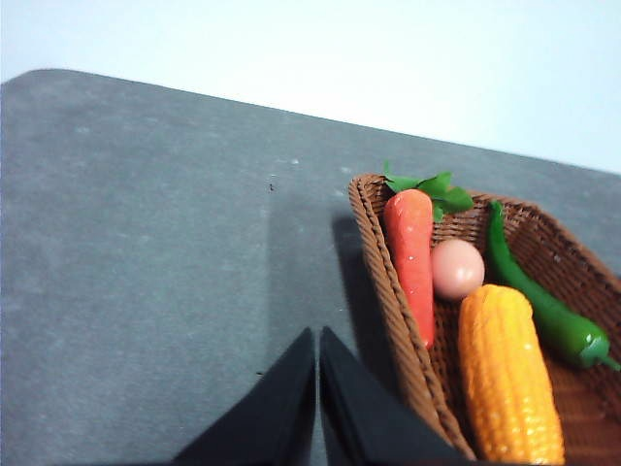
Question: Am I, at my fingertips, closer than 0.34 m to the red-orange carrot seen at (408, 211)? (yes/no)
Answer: Yes.

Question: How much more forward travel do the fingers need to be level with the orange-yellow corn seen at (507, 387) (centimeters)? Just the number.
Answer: 8.1

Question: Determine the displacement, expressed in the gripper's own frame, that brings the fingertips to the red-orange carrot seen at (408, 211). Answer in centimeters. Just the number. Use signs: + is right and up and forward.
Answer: (7.1, -3.4, 22.6)

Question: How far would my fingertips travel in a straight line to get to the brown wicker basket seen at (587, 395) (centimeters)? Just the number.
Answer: 25.8

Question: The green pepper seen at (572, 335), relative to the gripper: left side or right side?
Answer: right

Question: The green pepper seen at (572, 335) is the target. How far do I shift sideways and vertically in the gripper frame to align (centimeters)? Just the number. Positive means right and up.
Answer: (17.0, -9.7)

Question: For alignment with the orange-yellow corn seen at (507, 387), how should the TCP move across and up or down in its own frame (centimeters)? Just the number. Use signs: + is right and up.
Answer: (9.7, -8.4)

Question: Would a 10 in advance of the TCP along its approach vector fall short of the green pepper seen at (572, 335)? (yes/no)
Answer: No.

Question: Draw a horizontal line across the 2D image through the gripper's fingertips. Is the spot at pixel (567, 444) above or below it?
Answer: Below.

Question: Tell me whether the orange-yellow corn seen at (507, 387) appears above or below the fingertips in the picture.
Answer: Below.

